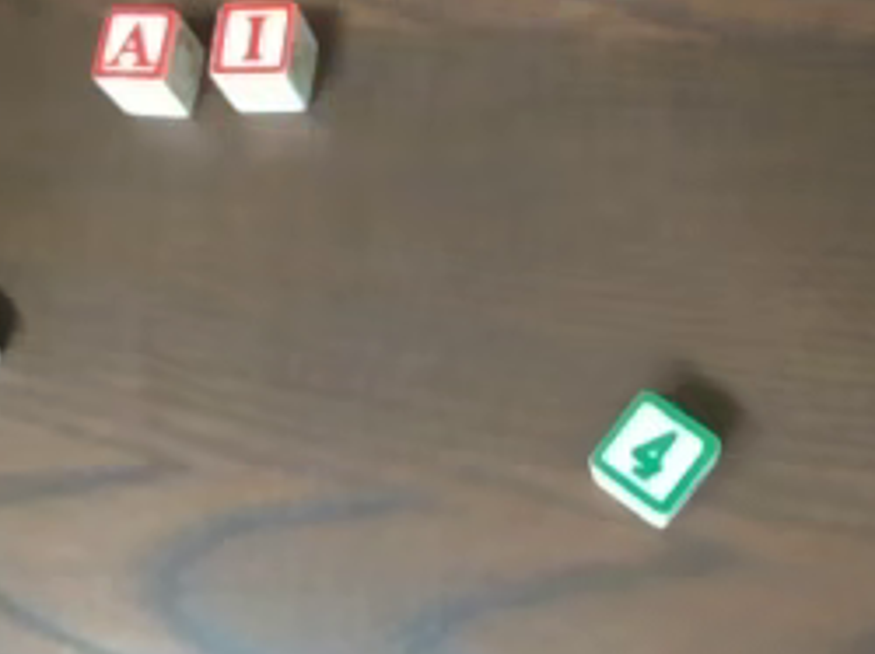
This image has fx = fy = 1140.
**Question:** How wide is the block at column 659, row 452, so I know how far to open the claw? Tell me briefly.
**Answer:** It measures about 2.9 cm.

